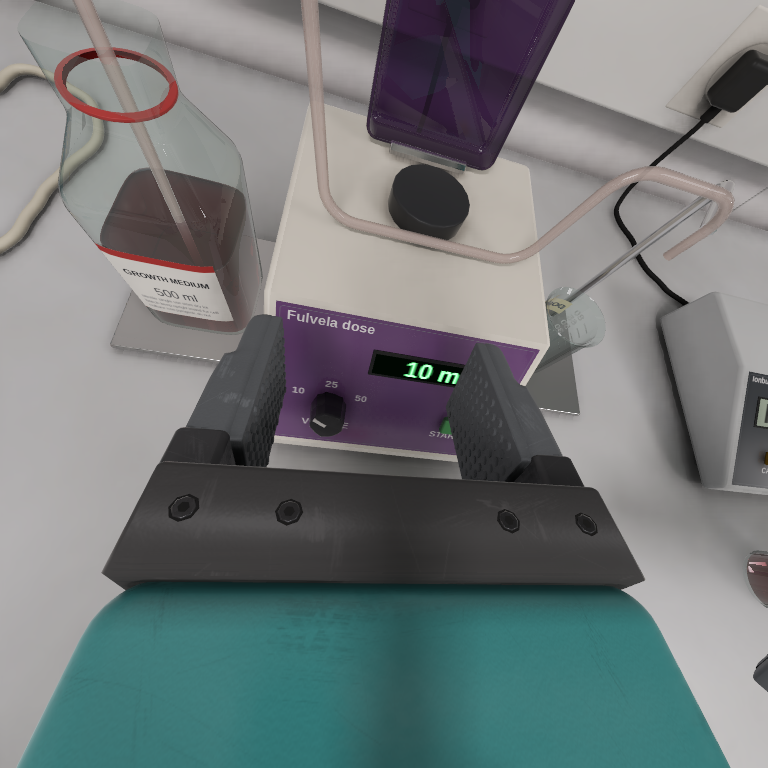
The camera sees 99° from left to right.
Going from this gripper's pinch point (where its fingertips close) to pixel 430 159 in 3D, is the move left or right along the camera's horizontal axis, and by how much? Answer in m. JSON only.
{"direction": "right", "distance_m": 0.035}

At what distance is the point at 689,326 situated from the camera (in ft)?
1.186

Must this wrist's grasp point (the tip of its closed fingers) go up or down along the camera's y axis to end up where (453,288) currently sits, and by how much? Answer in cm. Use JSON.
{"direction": "up", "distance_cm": 5.1}

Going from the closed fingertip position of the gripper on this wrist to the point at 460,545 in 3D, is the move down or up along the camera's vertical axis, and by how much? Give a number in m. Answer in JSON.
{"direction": "down", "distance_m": 0.037}

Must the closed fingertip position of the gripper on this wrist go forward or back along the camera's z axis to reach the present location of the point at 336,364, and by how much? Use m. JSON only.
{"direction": "forward", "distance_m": 0.064}

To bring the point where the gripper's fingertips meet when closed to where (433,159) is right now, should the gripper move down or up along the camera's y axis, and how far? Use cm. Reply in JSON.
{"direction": "up", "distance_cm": 14.6}

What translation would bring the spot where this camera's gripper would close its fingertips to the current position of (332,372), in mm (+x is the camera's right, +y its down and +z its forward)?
(-28, 0, 67)

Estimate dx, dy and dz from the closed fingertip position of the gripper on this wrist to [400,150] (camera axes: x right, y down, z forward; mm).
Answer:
(14, -149, 86)

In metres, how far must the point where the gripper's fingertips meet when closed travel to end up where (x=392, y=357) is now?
0.064

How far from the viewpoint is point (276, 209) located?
0.330 metres

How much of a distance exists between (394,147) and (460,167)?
4.7 cm

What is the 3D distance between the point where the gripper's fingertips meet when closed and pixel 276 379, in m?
0.039

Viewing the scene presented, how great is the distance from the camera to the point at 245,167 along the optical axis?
338 mm

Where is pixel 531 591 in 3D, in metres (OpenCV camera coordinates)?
(0.026, 0.037, 0.058)

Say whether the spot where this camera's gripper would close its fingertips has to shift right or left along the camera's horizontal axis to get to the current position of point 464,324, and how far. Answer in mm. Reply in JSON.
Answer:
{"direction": "right", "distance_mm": 50}

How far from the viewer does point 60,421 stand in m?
0.229

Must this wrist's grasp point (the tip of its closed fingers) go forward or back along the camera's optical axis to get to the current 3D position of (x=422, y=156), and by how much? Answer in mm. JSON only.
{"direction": "forward", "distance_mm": 88}

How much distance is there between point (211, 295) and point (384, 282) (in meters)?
0.117

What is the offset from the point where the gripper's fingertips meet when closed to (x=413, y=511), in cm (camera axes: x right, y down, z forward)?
(0.9, 3.2, -6.8)
